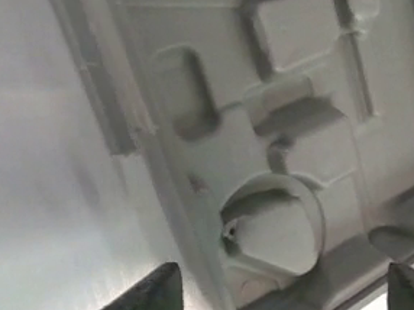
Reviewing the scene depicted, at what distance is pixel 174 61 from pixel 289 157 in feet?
0.141

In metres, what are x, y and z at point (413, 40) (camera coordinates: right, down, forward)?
(0.072, -0.041, 0.194)

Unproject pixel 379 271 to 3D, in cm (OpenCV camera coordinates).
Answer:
(6.0, 4.1, 18.8)

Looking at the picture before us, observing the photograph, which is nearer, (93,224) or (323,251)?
(93,224)

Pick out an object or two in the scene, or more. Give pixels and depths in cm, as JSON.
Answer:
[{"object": "case", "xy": [404, 135], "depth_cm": 19.9}]

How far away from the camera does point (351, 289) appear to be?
7.22 inches

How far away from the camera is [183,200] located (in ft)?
0.522

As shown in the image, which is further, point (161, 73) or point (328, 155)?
point (328, 155)

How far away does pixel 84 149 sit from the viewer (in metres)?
0.158

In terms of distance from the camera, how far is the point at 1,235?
0.495ft

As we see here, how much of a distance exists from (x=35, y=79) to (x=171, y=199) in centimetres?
4.6

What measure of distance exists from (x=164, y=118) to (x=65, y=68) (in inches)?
1.11

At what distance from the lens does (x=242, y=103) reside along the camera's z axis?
165 mm

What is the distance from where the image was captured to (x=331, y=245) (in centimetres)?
18.5

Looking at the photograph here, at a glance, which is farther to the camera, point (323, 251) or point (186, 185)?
point (323, 251)

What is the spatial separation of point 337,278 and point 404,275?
5.8 cm

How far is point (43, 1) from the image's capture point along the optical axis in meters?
0.151

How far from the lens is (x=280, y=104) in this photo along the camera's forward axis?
0.558ft
